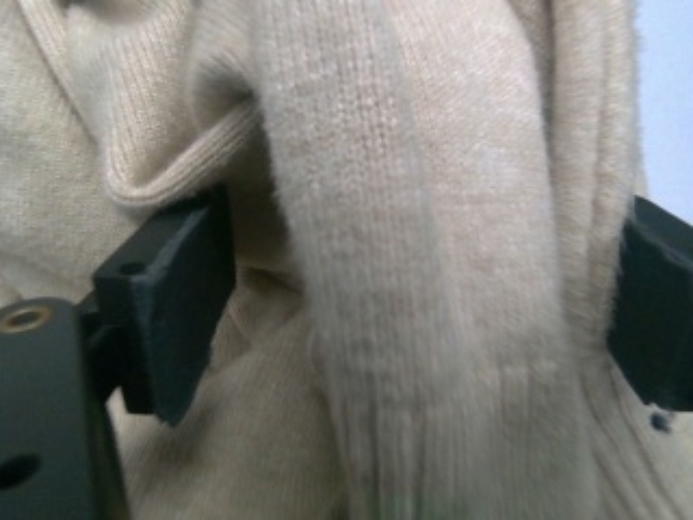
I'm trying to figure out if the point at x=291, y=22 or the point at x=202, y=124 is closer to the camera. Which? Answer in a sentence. The point at x=291, y=22 is closer.
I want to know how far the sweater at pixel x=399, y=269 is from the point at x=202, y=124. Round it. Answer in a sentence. The distance is about 5 centimetres.
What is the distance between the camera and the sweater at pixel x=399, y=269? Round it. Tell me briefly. 6 centimetres or so.
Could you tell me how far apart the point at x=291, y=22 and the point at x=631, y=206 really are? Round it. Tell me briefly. Close to 7 centimetres.
